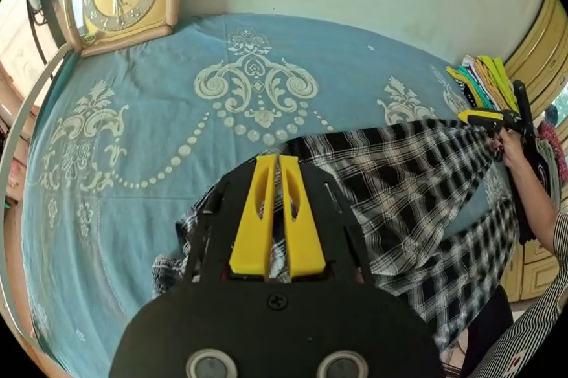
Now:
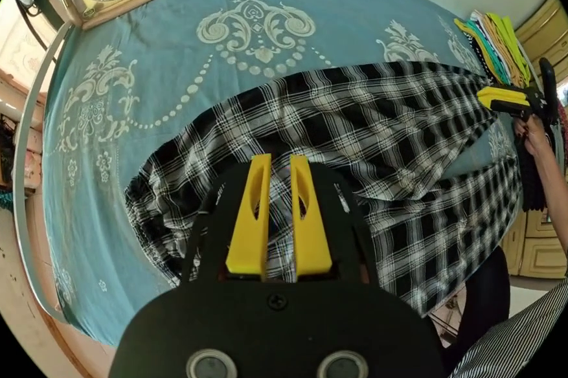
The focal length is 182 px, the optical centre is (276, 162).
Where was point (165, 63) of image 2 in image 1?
[158, 115]
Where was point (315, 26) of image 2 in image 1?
[317, 87]
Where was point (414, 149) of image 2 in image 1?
[416, 216]
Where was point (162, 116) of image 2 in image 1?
[150, 178]
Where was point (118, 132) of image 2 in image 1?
[101, 184]
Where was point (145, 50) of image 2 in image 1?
[138, 96]
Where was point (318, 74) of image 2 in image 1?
[320, 138]
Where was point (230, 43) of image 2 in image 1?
[228, 102]
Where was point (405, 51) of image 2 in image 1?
[405, 110]
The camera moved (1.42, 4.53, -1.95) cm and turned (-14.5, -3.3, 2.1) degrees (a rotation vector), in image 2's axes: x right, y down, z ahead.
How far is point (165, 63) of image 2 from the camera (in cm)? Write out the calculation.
Same point in image 1: (158, 115)
Lens distortion: too large to triangulate
Estimated depth: about 28.4 cm
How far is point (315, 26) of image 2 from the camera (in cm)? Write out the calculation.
Same point in image 1: (317, 87)
Lens distortion: too large to triangulate
Estimated depth: about 32.1 cm
